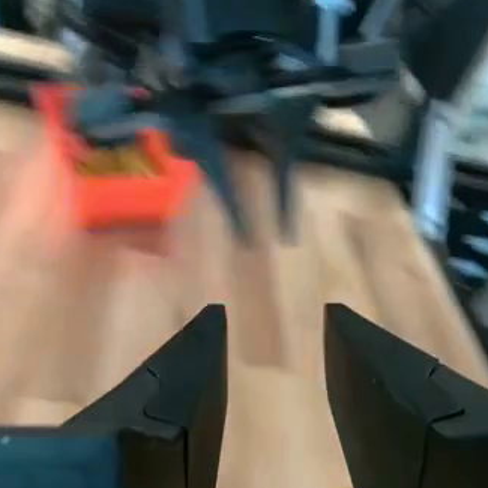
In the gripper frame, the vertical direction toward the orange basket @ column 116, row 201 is down.
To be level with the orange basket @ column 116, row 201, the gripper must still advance 30.2 centimeters.
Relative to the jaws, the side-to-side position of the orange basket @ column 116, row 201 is 11.1 centimeters to the left.
